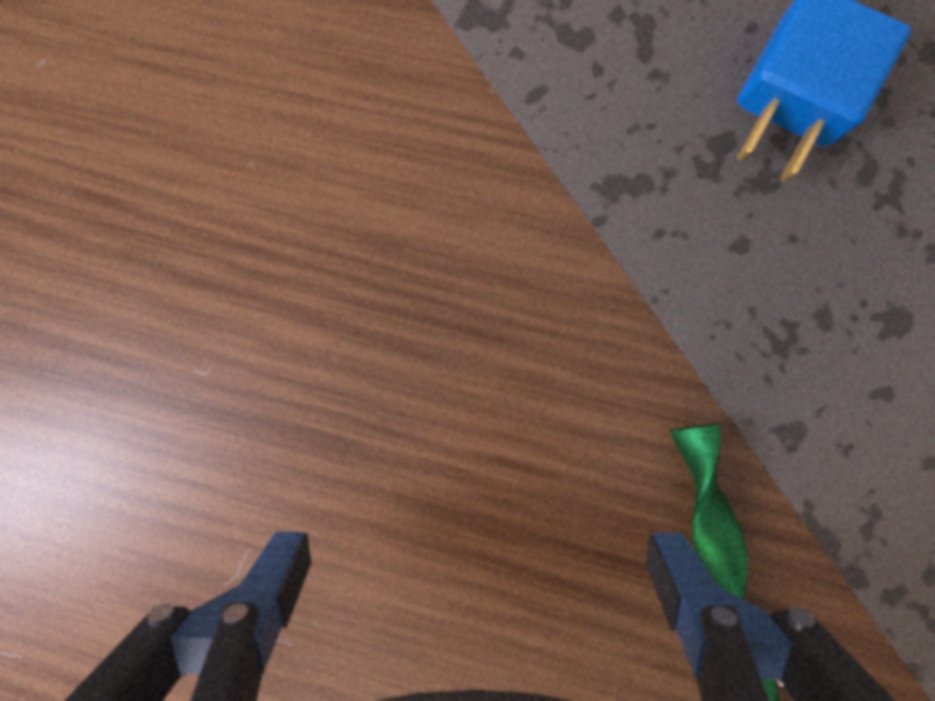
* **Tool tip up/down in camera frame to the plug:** up
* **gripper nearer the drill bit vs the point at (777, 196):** drill bit
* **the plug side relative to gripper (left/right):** right
